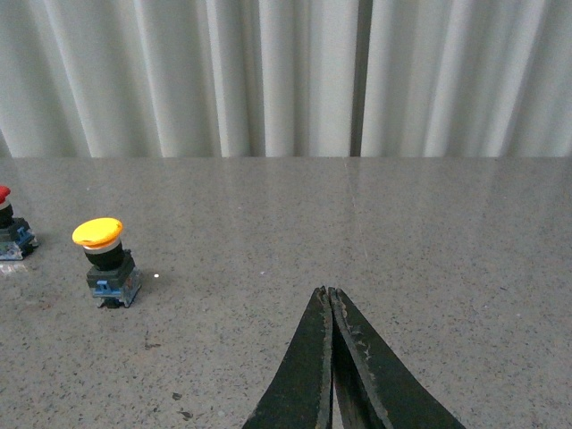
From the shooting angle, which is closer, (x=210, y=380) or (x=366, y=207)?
(x=210, y=380)

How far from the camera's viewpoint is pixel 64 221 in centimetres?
46.9

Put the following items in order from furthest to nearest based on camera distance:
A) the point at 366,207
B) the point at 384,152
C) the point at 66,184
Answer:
1. the point at 384,152
2. the point at 66,184
3. the point at 366,207

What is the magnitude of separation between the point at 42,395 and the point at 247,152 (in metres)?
0.527

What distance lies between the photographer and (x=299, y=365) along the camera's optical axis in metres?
0.068

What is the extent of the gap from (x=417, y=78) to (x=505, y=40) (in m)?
0.146

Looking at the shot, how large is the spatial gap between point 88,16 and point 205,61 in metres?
0.196

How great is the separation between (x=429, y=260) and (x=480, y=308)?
77mm

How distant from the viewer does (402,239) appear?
421 millimetres

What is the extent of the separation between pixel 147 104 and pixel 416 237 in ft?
1.773

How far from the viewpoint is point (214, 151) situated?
0.729 meters

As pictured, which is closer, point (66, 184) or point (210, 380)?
point (210, 380)

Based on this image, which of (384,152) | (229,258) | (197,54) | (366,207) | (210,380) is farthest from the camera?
(384,152)

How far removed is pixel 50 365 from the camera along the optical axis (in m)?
0.273

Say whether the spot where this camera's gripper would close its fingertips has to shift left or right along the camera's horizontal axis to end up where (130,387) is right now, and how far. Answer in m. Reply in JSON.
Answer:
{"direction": "left", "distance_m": 0.121}

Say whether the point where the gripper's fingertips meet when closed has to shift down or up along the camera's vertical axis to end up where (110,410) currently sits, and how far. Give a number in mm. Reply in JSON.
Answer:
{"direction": "down", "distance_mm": 109}

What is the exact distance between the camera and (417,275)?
363 millimetres

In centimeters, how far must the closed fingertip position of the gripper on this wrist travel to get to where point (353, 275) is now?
27.2

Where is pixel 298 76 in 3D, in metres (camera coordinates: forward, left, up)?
(0.635, -0.023, 0.255)

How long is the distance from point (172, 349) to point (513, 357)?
10.62 inches

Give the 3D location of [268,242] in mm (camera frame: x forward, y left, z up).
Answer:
(415, 21, -28)

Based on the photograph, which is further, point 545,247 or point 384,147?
point 384,147

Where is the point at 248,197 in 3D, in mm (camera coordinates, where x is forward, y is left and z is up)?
(519, 54, 31)

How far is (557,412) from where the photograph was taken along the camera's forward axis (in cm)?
23.8

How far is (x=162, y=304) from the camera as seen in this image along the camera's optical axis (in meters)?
0.330

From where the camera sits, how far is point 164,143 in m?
0.677

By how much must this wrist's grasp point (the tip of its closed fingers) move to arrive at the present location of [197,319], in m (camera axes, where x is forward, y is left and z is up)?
(0.213, 0.086, -0.066)
